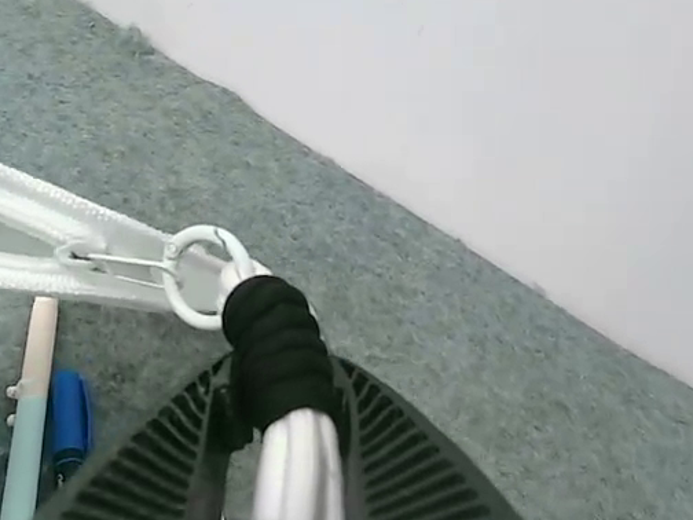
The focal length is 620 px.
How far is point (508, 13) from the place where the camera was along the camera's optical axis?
1.288 ft

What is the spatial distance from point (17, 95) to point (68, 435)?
0.285m

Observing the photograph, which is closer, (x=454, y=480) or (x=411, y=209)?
(x=454, y=480)

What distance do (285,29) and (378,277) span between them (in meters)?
0.205

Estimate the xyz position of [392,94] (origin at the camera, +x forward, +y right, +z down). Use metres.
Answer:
(0.454, 0.034, -0.122)

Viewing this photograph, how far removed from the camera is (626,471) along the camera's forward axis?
1.222 ft

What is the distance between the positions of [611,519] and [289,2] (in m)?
0.396

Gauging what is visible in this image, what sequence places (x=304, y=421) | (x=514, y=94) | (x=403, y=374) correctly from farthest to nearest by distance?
(x=514, y=94)
(x=403, y=374)
(x=304, y=421)

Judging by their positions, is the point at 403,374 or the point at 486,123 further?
the point at 486,123

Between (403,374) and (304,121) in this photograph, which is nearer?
(403,374)

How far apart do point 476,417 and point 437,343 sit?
52mm

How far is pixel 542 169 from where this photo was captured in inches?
17.01

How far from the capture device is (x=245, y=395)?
11.9cm

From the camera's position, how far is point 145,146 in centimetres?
44.2

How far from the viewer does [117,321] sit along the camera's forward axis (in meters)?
0.325

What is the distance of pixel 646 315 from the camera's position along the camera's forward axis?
1.476 feet

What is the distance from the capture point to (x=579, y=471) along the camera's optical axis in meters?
0.359

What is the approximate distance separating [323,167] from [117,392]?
0.252 metres

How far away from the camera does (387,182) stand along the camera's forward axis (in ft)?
1.617

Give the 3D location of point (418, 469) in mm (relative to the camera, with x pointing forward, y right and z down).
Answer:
(94, 11, 31)

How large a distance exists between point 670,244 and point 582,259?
5.7 centimetres

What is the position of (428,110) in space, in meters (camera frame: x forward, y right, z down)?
(0.448, 0.059, -0.108)

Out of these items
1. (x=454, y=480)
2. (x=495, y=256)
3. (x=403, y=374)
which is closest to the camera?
(x=454, y=480)
